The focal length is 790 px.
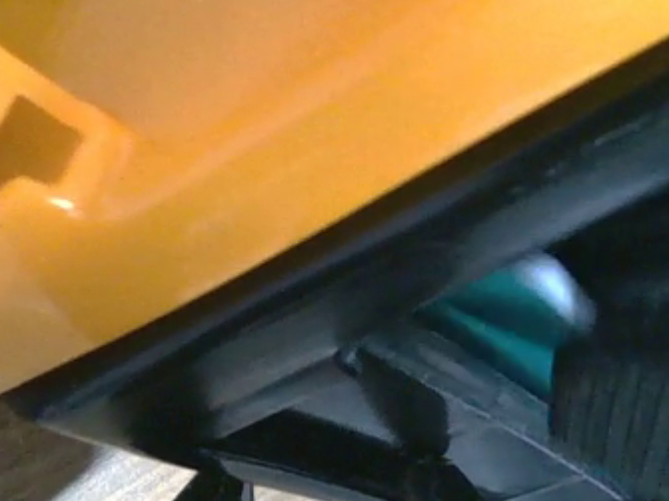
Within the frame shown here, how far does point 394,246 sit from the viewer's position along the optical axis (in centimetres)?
5.1

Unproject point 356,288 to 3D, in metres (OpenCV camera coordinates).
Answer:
(0.002, 0.003, 0.055)

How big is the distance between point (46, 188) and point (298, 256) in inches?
0.68

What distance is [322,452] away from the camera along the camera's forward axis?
87mm

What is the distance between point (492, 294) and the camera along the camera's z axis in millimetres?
68

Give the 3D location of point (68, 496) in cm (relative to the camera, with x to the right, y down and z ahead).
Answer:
(-3.5, 3.2, 10.2)

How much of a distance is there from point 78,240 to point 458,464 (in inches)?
2.47

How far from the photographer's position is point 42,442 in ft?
0.32

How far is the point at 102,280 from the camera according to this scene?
5.0 centimetres

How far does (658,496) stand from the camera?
76 millimetres

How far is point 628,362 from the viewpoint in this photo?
6.5cm

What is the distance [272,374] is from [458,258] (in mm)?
21

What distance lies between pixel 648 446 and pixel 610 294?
0.01 m

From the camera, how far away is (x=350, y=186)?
4.8cm

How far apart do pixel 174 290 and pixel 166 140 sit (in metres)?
0.01

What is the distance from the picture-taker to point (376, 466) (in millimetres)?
92

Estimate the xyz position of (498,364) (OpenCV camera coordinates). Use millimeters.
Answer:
(16, 11, 78)
